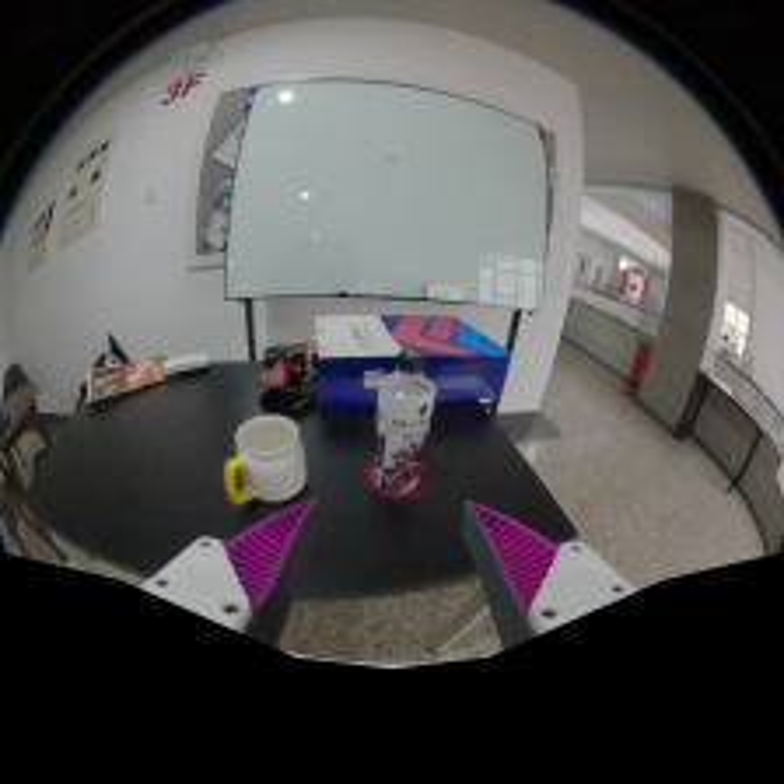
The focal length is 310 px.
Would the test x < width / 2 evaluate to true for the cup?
yes
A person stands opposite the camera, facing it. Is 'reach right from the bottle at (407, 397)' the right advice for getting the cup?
yes
